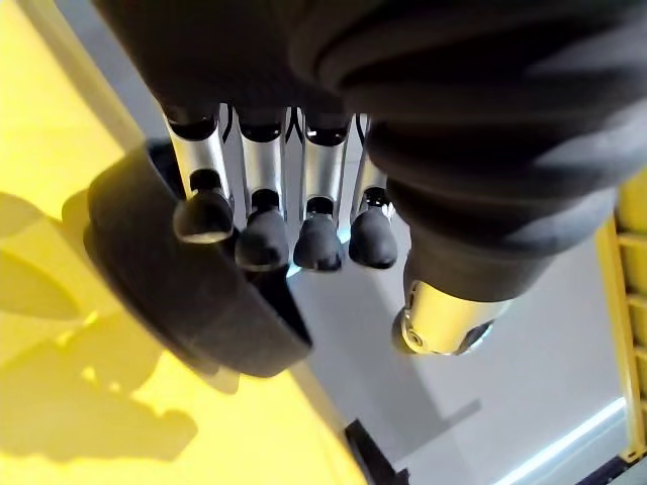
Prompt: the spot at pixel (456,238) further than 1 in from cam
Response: yes

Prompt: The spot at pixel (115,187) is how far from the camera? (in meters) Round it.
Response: 0.14 m

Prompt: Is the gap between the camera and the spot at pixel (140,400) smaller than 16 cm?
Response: yes

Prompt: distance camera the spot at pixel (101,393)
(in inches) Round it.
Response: 4 in

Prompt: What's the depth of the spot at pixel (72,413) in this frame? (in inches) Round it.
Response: 3 in

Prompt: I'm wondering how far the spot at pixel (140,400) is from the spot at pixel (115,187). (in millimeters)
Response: 93 mm

